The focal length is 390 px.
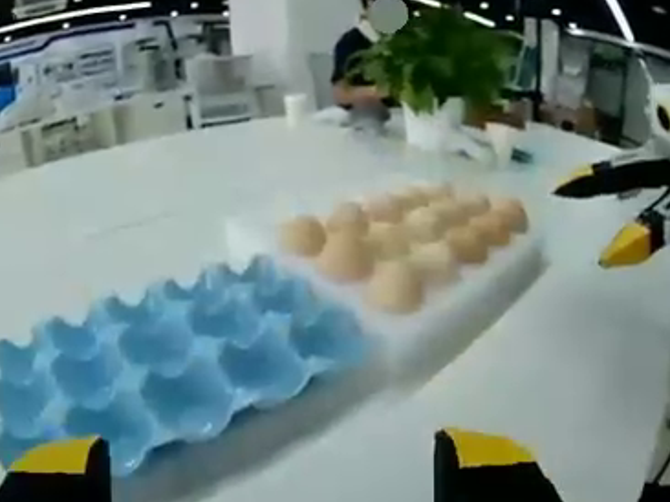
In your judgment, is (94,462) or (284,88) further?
(284,88)

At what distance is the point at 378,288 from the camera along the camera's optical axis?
0.874 ft

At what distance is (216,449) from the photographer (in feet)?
0.604

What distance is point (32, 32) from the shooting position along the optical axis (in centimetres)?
370.8

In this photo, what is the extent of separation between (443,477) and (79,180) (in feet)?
2.559

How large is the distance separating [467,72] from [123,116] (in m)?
2.492

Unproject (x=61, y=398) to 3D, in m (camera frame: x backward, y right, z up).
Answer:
(-0.157, -0.142, -0.080)

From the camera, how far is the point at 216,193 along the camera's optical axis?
54.4 centimetres

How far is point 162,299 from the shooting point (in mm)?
257

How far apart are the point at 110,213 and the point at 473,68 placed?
0.709 m

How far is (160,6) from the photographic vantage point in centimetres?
443.0

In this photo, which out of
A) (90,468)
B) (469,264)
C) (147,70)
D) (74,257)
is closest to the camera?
(90,468)

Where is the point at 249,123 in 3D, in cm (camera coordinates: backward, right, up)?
(-109.1, -24.4, 38.2)

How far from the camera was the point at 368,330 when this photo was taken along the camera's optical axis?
0.791ft

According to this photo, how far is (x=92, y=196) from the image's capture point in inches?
21.17

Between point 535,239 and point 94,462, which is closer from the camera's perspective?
point 94,462

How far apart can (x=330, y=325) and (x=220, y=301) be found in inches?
3.05

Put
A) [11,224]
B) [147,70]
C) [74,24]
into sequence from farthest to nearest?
[74,24]
[147,70]
[11,224]

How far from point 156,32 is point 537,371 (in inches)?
238.62

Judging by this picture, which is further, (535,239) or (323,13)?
(323,13)

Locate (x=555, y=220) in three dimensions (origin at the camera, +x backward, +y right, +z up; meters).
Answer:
(-0.495, 0.323, 0.043)

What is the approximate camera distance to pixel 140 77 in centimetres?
279.5

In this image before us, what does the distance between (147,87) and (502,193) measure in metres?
3.151
